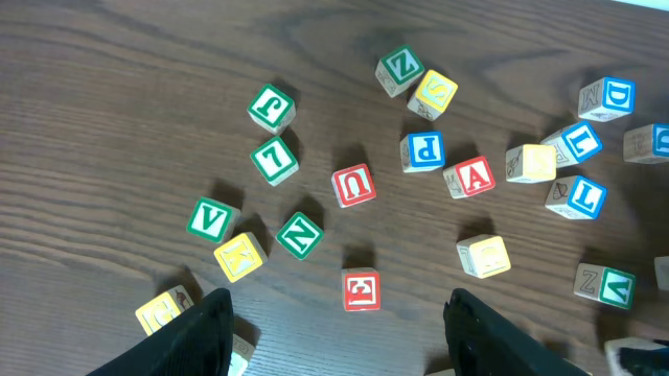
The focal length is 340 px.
To grasp the yellow block at pixel 240,255, the jaws have to slide left.
The red-framed cube at pixel 351,179 lies to the gripper's right.
Moving straight along its axis, the tool tip reaches the level of the yellow block at pixel 240,255 after 6.0 inches.
By my estimate, the red-framed cube at pixel 351,179 is 11.3 inches from the camera.
